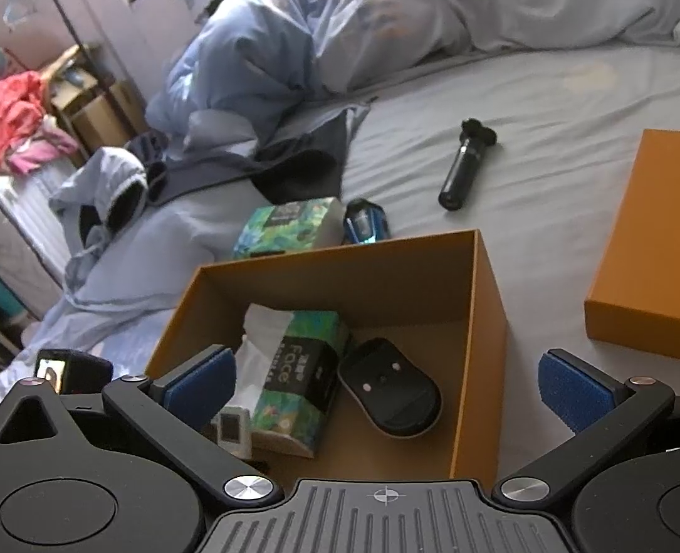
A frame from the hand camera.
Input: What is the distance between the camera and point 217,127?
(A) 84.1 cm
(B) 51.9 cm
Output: A
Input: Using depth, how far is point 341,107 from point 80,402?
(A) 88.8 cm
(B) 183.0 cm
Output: A
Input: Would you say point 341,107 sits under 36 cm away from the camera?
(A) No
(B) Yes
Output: A
